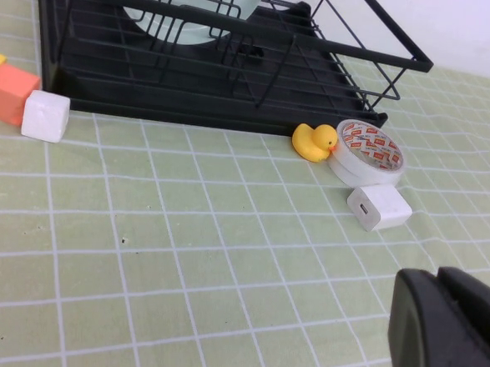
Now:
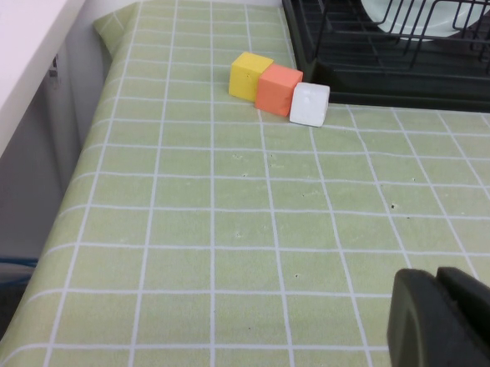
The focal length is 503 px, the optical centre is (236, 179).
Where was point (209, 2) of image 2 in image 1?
out of view
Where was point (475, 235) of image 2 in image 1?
[197, 268]
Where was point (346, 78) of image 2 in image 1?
[92, 87]
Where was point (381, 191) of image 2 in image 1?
[115, 222]
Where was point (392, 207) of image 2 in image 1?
[123, 241]
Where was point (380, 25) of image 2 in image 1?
[137, 22]
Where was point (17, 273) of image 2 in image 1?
out of view
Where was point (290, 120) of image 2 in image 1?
[22, 133]
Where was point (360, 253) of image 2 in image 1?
[79, 302]
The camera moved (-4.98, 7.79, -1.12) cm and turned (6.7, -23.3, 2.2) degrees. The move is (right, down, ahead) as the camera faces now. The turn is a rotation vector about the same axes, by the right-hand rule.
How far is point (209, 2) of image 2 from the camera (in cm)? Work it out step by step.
In image 1: out of view, so can't triangulate
Estimated depth ≈ 73.9 cm
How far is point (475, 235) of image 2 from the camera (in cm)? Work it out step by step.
In image 1: (197, 268)
Lens distortion: small
Without the rotation = (197, 268) rotated by (-6.7, 23.3, -2.2) degrees = (415, 335)
Parallax in y = 335 - 235 = 100 px
Pixels from centre = 335 - 179 = 156 px
Depth = (focal length * move down - pixels from centre * move ahead) / parallax = (503 * 7.79 - 156 * (-1.12)) / 100 = (3918.37 - (-174.72)) / 100 = 4093.09 / 100 = 40.9 cm
